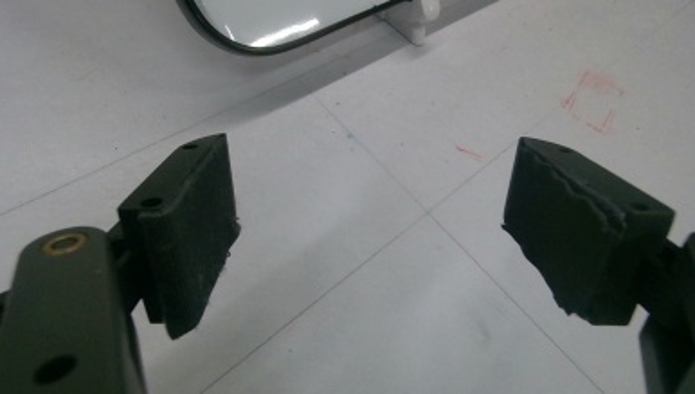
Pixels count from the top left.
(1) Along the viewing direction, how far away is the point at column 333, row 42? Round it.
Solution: Around 8 inches.
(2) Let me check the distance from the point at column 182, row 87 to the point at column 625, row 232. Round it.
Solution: Around 7 inches.
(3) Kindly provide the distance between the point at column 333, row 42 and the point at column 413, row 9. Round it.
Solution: Around 2 inches.
